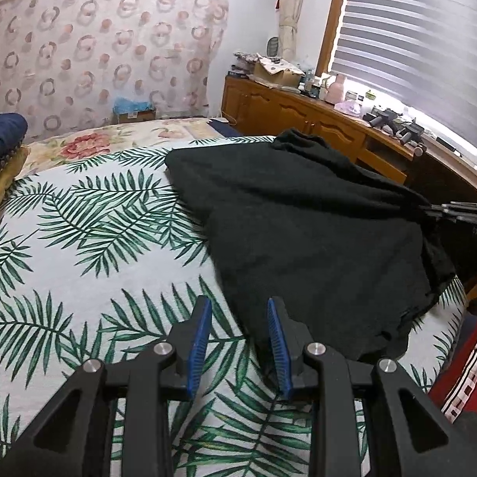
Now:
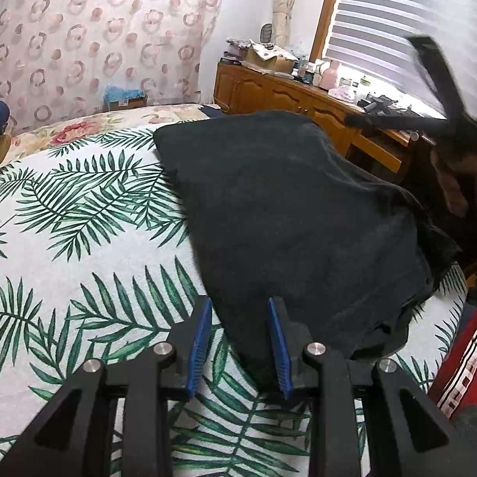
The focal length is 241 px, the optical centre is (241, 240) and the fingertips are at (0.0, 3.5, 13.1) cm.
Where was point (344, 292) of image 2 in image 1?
[349, 301]
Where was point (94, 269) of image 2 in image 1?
[123, 286]
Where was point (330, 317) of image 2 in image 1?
[335, 324]
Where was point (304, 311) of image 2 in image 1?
[311, 318]
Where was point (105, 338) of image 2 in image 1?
[137, 349]
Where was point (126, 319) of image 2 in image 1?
[157, 332]
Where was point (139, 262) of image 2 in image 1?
[166, 280]
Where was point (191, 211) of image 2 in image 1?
[211, 232]
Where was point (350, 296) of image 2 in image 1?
[355, 305]
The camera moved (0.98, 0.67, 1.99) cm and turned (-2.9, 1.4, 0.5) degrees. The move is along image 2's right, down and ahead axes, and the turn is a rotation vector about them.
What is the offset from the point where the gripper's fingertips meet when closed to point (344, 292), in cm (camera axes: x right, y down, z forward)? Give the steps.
In image 1: (349, 301)
Lens distortion: too large to triangulate
Depth by eye ≈ 15.6 cm
Right of the camera ≈ 7.2 cm
Down from the camera ≈ 3.6 cm
From the fingertips = (right, down, depth) - fingertips = (7.2, 3.6, 15.6) - (0.0, 3.5, 13.1) = (7.2, 0.1, 2.5) cm
Would closing now pinch that exact spot? no
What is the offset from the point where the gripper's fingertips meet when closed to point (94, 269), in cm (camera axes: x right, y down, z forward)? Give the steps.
In image 1: (123, 286)
Lens distortion: too large to triangulate
Depth by eye ≈ 14.9 cm
Right of the camera ≈ -10.6 cm
Down from the camera ≈ 2.1 cm
From the fingertips = (right, down, depth) - fingertips = (-10.6, 2.1, 14.9) - (0.0, 3.5, 13.1) = (-10.6, -1.4, 1.8) cm
Would closing now pinch that exact spot? no
